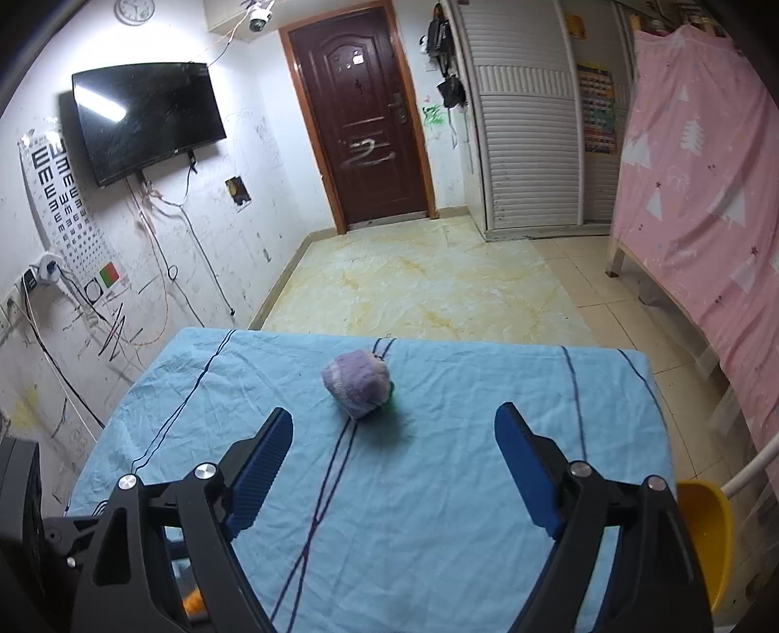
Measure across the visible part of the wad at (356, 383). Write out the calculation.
Actual size ≈ 4.4 cm
Endpoints: (334, 399), (386, 362)
Apparent size = sqrt((386 - 334)^2 + (399 - 362)^2) = 64 px
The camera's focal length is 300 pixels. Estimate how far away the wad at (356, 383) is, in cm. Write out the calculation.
Distance = focal length * actual size / apparent size = 300 * 4.4 / 64 = 20.6 cm
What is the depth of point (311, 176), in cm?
221.5
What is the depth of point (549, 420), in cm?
17.9
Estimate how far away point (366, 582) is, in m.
0.126
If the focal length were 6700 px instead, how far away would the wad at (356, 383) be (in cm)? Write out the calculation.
Distance = focal length * actual size / apparent size = 6700 * 4.4 / 64 = 460.6 cm
